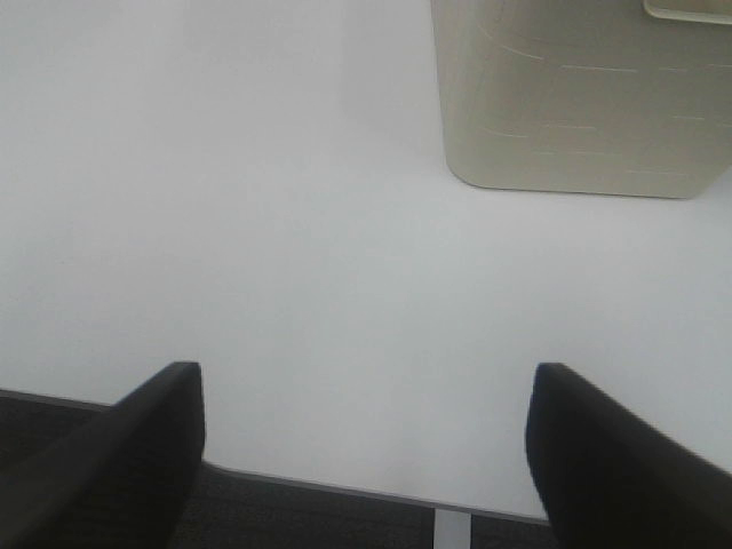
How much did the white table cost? The photo can't show what the table cost.
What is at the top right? A beige bin or basket.
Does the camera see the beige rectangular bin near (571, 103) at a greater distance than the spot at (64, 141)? No
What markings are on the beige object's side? It has short, thin, pale horizontal lines in rows.
